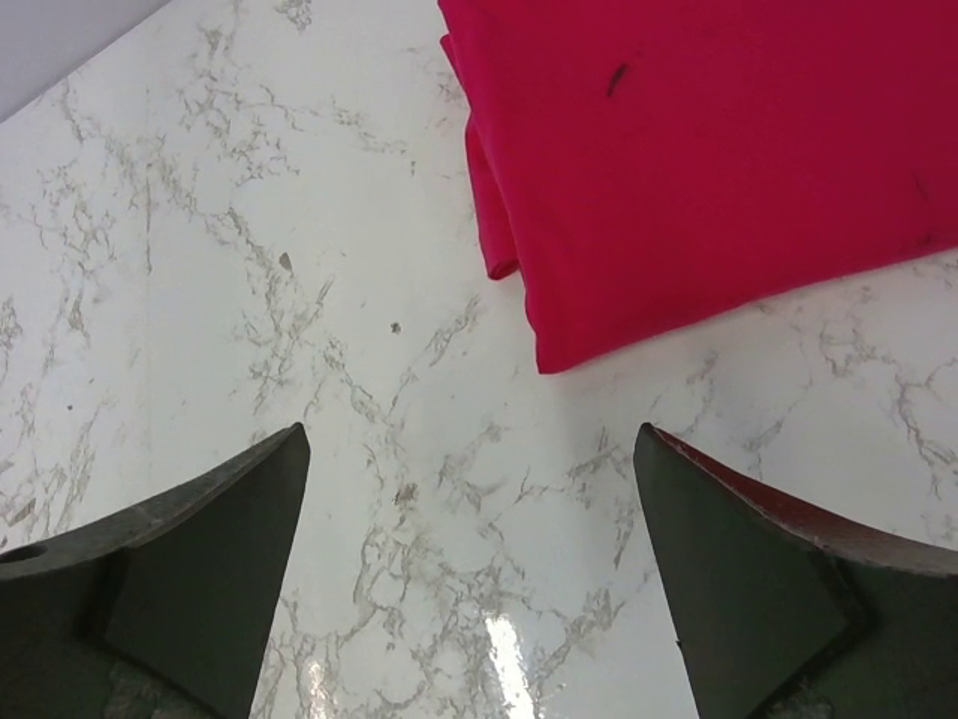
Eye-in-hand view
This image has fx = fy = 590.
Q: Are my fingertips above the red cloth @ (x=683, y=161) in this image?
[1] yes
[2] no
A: 2
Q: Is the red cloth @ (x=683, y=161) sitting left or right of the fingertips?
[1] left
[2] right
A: 2
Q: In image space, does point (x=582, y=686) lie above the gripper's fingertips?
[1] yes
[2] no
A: 2
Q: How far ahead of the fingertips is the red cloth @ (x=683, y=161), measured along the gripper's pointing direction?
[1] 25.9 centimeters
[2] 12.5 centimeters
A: 2
